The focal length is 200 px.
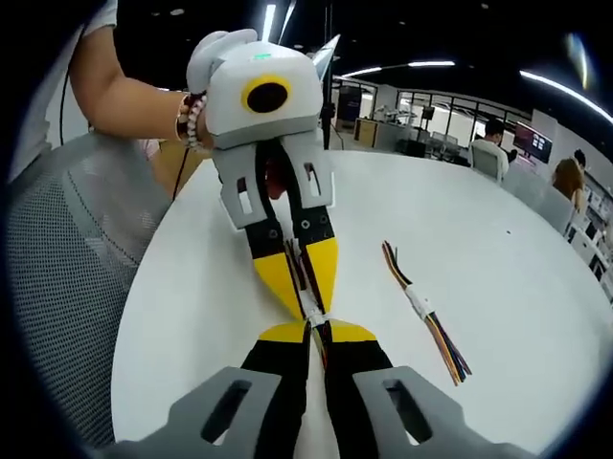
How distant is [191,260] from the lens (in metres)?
0.18

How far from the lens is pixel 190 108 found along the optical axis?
5.51 inches

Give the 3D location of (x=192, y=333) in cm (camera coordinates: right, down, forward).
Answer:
(-8.8, 7.2, 11.5)

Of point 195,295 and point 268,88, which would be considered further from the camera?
point 195,295

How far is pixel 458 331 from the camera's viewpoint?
123 mm

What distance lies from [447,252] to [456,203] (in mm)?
219

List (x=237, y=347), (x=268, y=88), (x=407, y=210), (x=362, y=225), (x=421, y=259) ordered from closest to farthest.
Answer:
1. (x=268, y=88)
2. (x=237, y=347)
3. (x=421, y=259)
4. (x=362, y=225)
5. (x=407, y=210)

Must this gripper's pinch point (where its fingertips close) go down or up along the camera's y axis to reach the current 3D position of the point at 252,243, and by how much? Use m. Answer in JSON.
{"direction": "up", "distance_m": 0.049}

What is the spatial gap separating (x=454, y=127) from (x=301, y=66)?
611.8cm

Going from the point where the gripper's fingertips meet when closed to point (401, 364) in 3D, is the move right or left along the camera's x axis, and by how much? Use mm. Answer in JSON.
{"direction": "right", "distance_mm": 49}

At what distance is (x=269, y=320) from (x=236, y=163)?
0.379ft

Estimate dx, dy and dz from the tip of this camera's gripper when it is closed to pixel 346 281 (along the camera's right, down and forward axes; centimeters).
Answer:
(1.8, -1.4, 4.4)

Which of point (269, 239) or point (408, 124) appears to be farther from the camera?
point (408, 124)

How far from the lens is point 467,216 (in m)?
0.30

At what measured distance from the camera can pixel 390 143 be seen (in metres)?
4.25

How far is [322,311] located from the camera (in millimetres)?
130

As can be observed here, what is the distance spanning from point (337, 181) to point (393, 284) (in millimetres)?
253

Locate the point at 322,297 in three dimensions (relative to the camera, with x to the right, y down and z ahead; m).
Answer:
(0.006, 0.041, 0.126)

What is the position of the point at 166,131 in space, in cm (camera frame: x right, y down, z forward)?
(-16.3, -11.5, 16.0)

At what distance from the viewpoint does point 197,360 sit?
0.10m

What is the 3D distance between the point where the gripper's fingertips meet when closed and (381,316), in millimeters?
45

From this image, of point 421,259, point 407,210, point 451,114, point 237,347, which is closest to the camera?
point 237,347

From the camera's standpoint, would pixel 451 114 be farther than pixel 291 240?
Yes

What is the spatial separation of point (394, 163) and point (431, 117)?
15.425 feet

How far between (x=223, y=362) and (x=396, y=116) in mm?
5683

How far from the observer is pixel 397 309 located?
0.15 meters

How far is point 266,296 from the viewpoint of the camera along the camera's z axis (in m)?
0.15
